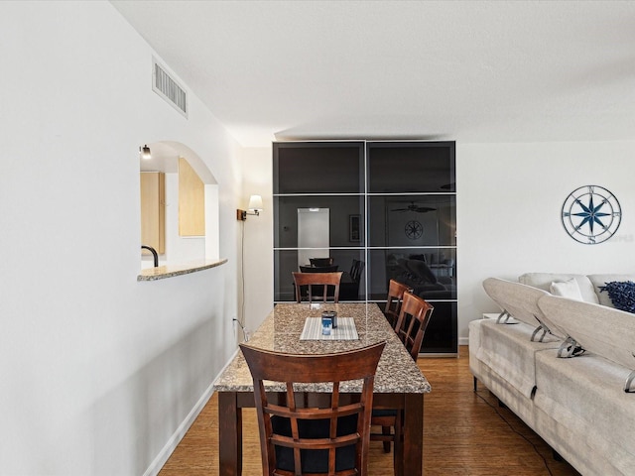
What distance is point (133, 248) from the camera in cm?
200

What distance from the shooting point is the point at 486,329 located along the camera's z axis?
3045mm

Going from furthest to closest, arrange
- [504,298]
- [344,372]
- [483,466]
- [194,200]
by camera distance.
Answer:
[194,200], [504,298], [483,466], [344,372]

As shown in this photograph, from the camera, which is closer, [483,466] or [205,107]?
[483,466]

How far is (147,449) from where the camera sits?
2127mm

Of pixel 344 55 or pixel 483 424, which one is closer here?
pixel 344 55

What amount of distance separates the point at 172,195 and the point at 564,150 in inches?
190

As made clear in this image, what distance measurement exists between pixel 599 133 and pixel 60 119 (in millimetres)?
5028

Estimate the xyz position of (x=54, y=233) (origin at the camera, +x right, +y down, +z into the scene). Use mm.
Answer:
(-957, -16, 1425)

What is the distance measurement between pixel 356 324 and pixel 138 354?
4.01 feet

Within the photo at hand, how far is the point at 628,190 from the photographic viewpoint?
4.69 metres

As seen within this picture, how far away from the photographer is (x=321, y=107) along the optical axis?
331 centimetres

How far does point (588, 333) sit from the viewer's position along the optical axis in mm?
1833

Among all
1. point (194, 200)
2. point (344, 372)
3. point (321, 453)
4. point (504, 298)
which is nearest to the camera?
point (344, 372)

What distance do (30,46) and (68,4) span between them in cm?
33

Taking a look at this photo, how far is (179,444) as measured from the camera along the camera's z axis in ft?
8.32

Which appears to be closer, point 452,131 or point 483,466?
point 483,466

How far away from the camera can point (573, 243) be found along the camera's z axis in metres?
4.73

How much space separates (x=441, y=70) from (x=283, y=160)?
216cm

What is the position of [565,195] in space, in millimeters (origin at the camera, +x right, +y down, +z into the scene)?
(2991, -509, 4738)

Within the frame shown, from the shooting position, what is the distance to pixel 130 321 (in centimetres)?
195

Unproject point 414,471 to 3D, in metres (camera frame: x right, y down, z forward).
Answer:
(0.36, 0.87, 1.45)

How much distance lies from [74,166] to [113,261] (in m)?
0.47
